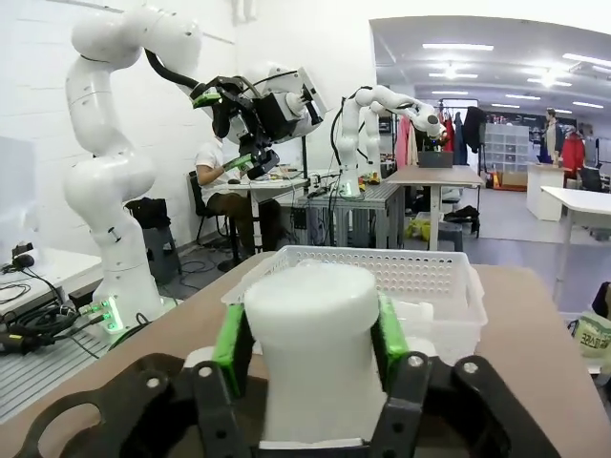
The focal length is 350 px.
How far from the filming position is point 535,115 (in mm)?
5422

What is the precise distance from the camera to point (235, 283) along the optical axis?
0.617m

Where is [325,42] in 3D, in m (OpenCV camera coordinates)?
(0.238, -2.476, 3.894)

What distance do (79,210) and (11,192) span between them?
0.609 m

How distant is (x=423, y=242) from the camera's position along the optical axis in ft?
11.618

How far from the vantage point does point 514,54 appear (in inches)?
158.93

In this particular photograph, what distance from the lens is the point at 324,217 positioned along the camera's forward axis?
2.553m

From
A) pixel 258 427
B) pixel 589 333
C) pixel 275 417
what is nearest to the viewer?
pixel 275 417

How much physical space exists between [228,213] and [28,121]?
1.919 m

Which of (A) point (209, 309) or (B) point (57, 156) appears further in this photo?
(B) point (57, 156)

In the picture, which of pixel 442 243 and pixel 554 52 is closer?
pixel 442 243

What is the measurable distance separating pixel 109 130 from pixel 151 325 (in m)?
0.436

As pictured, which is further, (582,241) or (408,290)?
(582,241)

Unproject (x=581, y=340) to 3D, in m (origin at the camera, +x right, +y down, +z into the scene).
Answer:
(1.284, 0.475, 1.193)

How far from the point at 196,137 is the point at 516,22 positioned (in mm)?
4082

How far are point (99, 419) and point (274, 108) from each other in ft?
1.467

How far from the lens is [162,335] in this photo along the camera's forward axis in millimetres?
443

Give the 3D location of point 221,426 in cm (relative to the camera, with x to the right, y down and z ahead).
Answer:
(-2.2, 4.9, 7.8)

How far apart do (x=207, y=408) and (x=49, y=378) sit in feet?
2.255

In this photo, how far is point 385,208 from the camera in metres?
2.143

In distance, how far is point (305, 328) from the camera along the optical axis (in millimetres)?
111

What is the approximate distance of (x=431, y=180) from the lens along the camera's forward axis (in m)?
2.012

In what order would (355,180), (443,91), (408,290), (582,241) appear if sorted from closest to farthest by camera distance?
1. (408,290)
2. (355,180)
3. (582,241)
4. (443,91)
